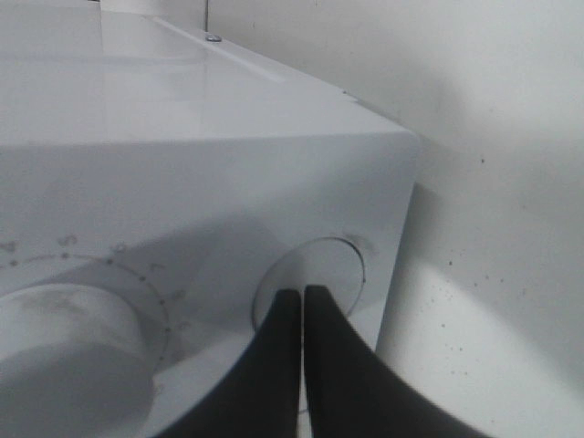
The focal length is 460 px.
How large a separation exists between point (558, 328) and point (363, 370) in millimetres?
62

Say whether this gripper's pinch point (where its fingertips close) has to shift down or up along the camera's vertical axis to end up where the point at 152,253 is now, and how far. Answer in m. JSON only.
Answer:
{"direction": "up", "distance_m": 0.020}

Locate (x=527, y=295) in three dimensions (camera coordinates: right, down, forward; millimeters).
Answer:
(60, 24, 118)

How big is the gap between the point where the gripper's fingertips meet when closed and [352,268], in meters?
0.022

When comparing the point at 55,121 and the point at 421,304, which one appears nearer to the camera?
the point at 55,121

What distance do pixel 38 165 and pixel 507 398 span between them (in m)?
0.128

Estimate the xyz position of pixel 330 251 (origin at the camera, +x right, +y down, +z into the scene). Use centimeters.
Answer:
(1.0, 1.3, 12.1)

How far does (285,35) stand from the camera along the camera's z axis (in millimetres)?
222

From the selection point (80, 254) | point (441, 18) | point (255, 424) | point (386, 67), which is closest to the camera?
point (255, 424)

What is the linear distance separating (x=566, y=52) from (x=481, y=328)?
0.249 ft

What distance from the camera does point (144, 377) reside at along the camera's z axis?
0.089 m

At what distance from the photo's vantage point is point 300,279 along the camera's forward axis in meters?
0.120

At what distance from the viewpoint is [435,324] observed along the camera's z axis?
5.82 inches

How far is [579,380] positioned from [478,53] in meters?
0.086

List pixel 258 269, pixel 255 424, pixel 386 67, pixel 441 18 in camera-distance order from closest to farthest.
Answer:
1. pixel 255 424
2. pixel 258 269
3. pixel 441 18
4. pixel 386 67

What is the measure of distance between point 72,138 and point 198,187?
0.025m

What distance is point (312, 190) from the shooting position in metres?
0.111

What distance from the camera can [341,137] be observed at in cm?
11.0

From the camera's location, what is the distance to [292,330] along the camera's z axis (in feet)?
0.318

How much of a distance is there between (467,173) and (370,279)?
1.63 inches

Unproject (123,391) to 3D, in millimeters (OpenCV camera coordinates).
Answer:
(-32, 36, 88)

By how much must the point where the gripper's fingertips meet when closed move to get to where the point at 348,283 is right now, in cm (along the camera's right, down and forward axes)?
(1.6, -0.8, 0.9)

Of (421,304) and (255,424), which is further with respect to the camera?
(421,304)

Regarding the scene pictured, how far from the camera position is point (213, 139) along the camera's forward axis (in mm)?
95

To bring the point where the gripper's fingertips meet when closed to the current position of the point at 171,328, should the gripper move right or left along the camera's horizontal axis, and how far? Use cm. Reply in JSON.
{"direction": "left", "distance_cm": 2.8}

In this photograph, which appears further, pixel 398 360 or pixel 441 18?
pixel 398 360

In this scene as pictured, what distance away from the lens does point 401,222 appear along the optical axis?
0.130 m
